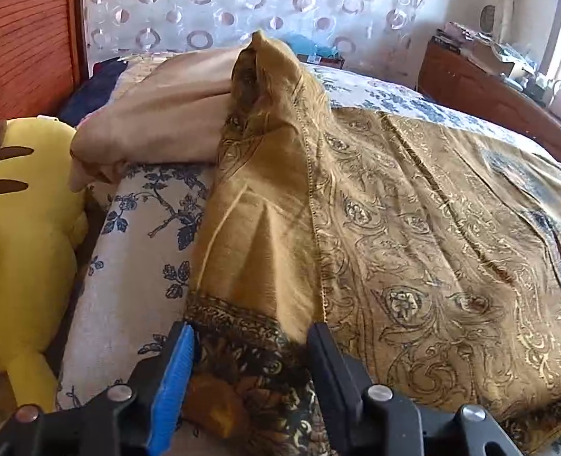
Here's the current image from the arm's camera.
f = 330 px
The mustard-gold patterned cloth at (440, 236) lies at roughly 19.3 cm from the camera.
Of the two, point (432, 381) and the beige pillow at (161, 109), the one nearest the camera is point (432, 381).
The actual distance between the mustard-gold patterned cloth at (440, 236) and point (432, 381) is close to 10.6 cm.
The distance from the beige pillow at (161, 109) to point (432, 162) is 23.9 cm.
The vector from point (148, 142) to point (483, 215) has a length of 26.0 cm.
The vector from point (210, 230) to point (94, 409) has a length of 9.5 cm.
